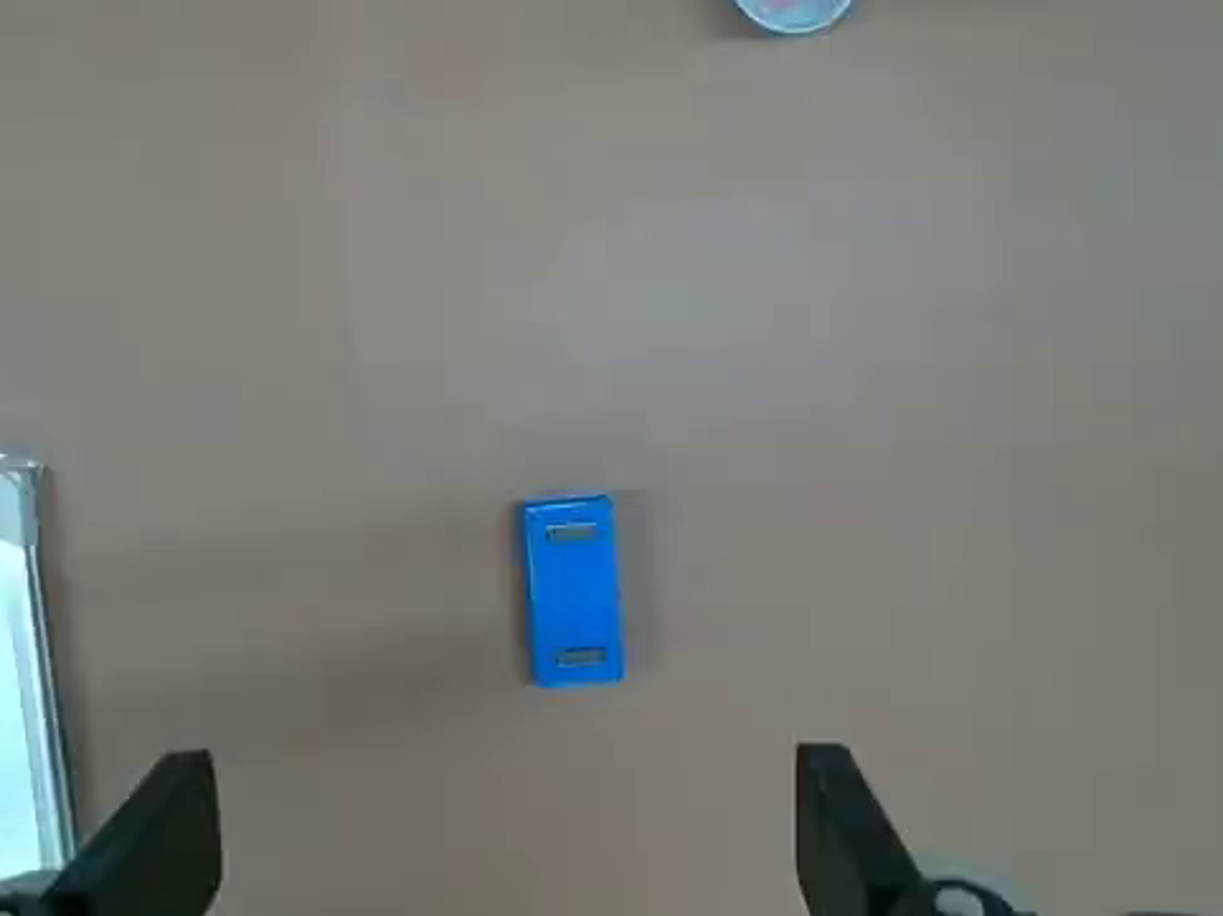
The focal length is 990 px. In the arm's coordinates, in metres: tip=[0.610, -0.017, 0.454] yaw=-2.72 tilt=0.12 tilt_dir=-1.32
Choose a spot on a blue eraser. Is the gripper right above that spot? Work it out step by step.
Blue eraser: at (569, 531)
Where the gripper would land: (542, 508)
Error right in the picture ≈ 0.016 m
Error up in the picture ≈ -0.014 m
Picture right, in the arm's axes = (cos(yaw), sin(yaw)) = (cos(-2.72), sin(-2.72)) = (-0.912, -0.409)
Picture up, in the arm's axes = (-sin(yaw), cos(yaw)) = (0.409, -0.912)
Move = error right × picture right + error up × picture up = 0.016 × (-0.912, -0.409) + (-0.014) × (0.409, -0.912) = (-0.020, 0.006) m
New position = tip + move = (0.610, -0.017) + (-0.020, 0.006) = (0.590, -0.011) m
Distance to move = √((-0.020)² + 0.006²) = 0.021 m
Lined up (within 0.02 m)? 0.021 ≥ 0.02, so no
